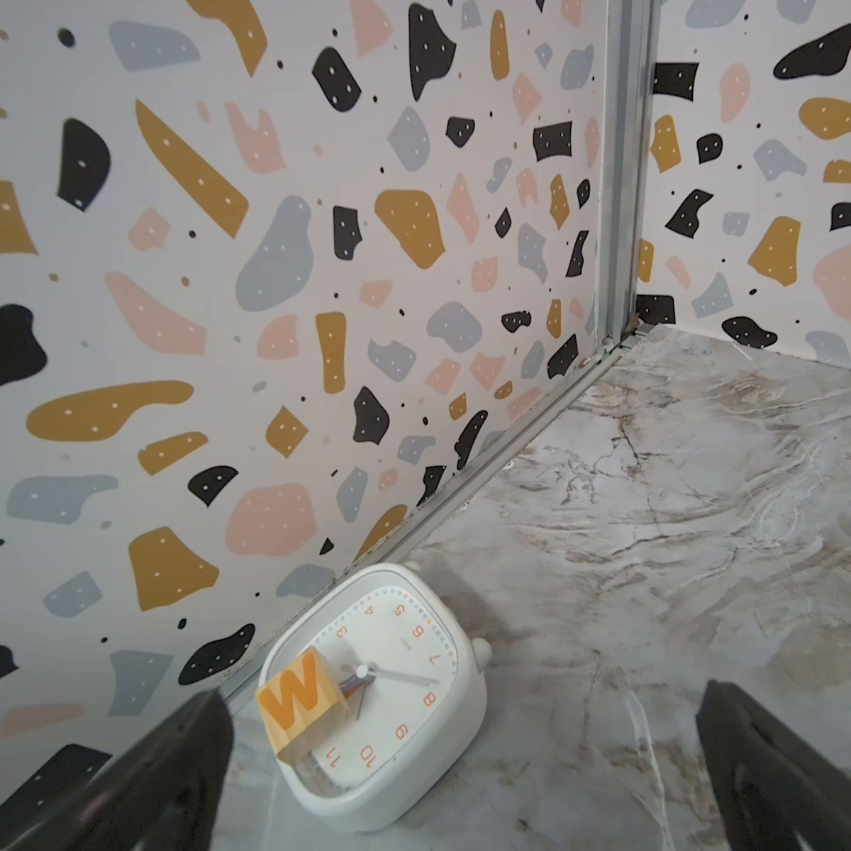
how far forward must the claw go to be level with the white rounded-square clock at (384, 685)
(in inches) Answer in a sentence. -> I'd say 3.6 in.
Tell me which way, left or right, the TCP should go for the white rounded-square clock at (384, 685). Tell me briefly. -> From what I can see, left.
